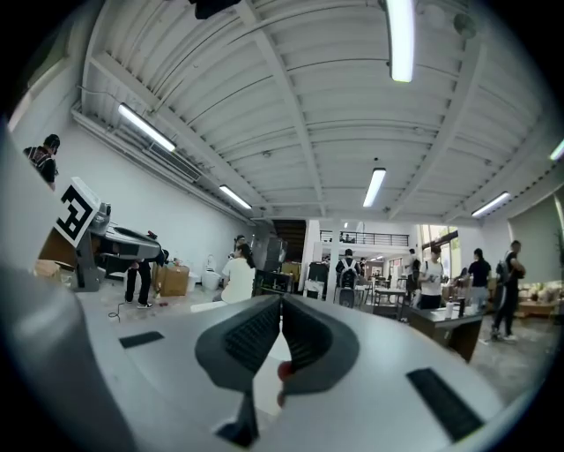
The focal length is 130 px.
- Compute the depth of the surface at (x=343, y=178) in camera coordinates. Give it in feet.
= 7.7
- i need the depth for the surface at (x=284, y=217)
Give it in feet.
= 13.7
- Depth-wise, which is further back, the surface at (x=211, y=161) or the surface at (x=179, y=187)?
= surface at (x=179, y=187)
